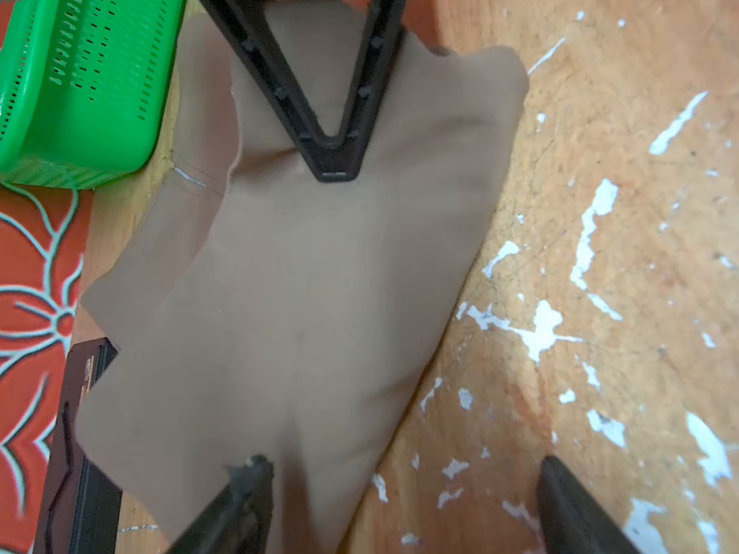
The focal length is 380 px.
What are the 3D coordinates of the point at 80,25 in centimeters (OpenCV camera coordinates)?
(-22.5, -18.5, 31.2)

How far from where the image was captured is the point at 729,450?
0.08 meters

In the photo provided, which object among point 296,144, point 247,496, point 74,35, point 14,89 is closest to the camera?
point 247,496

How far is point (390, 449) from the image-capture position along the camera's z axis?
0.15m

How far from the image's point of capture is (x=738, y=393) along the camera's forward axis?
83 millimetres

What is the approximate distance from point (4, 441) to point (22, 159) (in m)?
0.28

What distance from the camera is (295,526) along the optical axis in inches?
5.36

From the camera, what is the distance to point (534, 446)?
0.368 feet

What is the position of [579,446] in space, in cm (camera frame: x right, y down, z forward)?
(6.0, 4.5, 10.4)

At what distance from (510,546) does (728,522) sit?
55 mm

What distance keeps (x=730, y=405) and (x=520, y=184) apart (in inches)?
3.17

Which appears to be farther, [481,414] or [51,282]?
[51,282]

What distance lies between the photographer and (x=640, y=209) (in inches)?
3.97

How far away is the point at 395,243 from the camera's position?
0.13 m

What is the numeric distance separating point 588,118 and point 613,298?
55mm

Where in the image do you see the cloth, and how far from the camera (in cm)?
(296, 314), 13.5 cm

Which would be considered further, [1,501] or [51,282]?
[51,282]

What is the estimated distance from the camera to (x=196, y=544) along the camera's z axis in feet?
0.24
